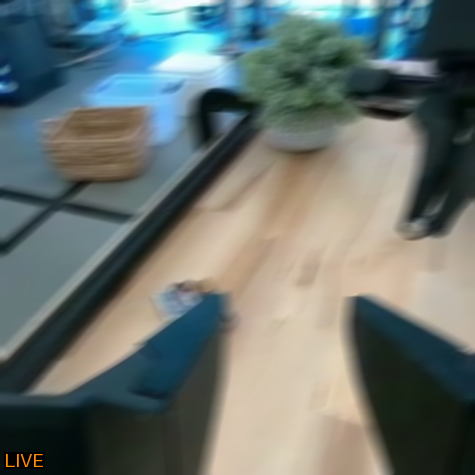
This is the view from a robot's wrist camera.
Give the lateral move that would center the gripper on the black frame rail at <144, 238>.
0.11 m to the left
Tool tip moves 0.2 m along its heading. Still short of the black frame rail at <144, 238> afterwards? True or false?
true
